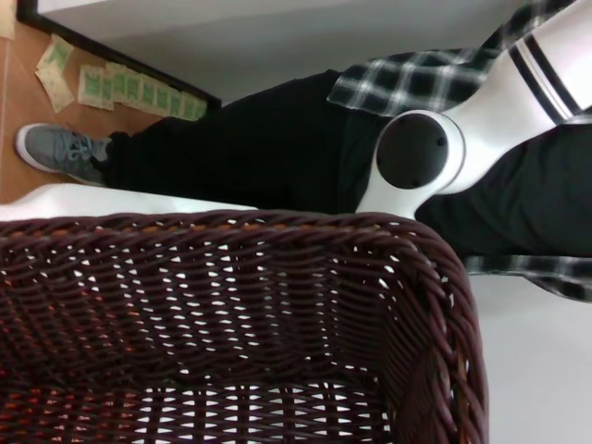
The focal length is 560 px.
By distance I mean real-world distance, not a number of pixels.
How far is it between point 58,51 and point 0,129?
25.9 cm

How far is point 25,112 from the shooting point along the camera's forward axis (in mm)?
1295

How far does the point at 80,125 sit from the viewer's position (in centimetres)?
143.9

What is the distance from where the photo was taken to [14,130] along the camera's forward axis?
1.268 m

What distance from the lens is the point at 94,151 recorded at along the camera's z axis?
52.69 inches

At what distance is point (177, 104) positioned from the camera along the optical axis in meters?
1.767

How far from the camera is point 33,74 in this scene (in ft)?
4.299

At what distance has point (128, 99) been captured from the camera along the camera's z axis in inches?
62.18

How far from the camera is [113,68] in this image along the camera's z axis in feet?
5.016

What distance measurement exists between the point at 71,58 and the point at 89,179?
0.315 metres

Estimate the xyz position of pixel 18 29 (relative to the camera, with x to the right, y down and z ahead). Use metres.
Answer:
(-0.640, -0.438, 1.272)

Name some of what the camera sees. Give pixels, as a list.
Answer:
- brown basket (231, 314)
- grey shoe (55, 154)

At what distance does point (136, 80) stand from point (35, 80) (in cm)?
33.4

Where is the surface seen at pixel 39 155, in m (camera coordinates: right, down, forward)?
(-0.585, -0.150, 1.258)

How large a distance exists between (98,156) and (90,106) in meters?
0.216
